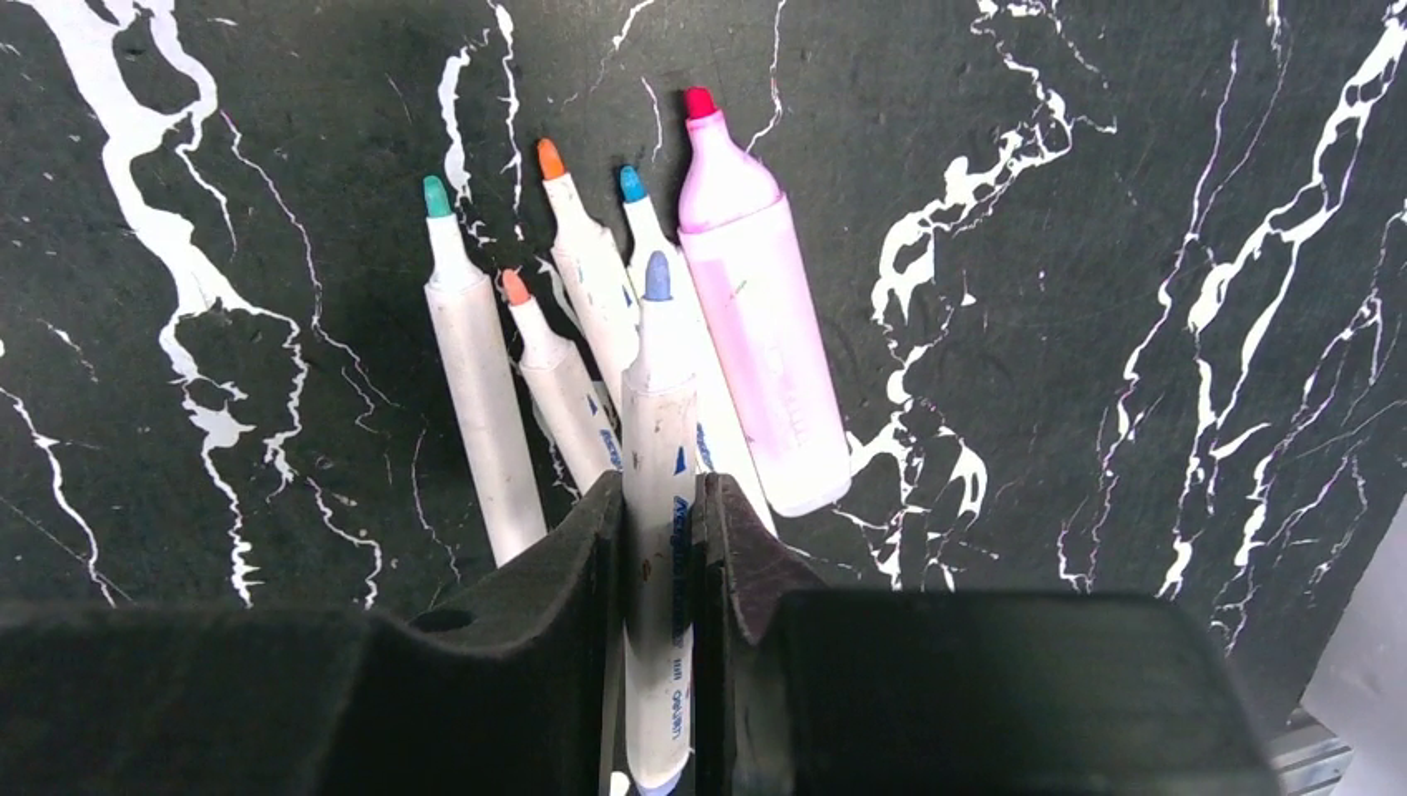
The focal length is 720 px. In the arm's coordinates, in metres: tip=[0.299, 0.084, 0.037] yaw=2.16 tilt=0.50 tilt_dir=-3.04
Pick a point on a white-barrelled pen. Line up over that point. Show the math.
White-barrelled pen: at (659, 417)
Spot straight below the gripper: (639, 431)
Offset right in the picture ≈ -0.006 m, after correcting for the viewing angle (in raw pixels, the point is right of the landing spot)
Offset up in the picture ≈ 0.029 m
Picture right, in the arm's axes = (cos(yaw), sin(yaw)) = (cos(2.16), sin(2.16)) = (-0.556, 0.831)
Picture up, in the arm's axes = (-sin(yaw), cos(yaw)) = (-0.831, -0.556)
Move = offset right * picture right + offset up * picture up = -0.006 * (-0.556, 0.831) + 0.029 * (-0.831, -0.556) = (-0.021, -0.021) m
Goal = tip + move = (0.299, 0.084) + (-0.021, -0.021) = (0.278, 0.063) m
Distance to move = sqrt((-0.021)^2 + (-0.021)^2) = 0.030 m
Lined up before moving (within 0.02 m)? 0.030 >= 0.02, so no
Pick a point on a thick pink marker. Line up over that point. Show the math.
Thick pink marker: at (754, 324)
Spot straight below the gripper: (639, 431)
Offset right in the picture ≈ 0.023 m
Offset up in the picture ≈ 0.029 m
Picture right, in the arm's axes = (cos(yaw), sin(yaw)) = (cos(2.16), sin(2.16)) = (-0.556, 0.831)
Picture up, in the arm's axes = (-sin(yaw), cos(yaw)) = (-0.831, -0.556)
Move = offset right * picture right + offset up * picture up = 0.023 * (-0.556, 0.831) + 0.029 * (-0.831, -0.556) = (-0.037, 0.003) m
Goal = tip + move = (0.299, 0.084) + (-0.037, 0.003) = (0.262, 0.087) m
Distance to move = sqrt((-0.037)^2 + 0.003^2) = 0.037 m
Lined up before moving (within 0.02 m)? 0.037 >= 0.02, so no
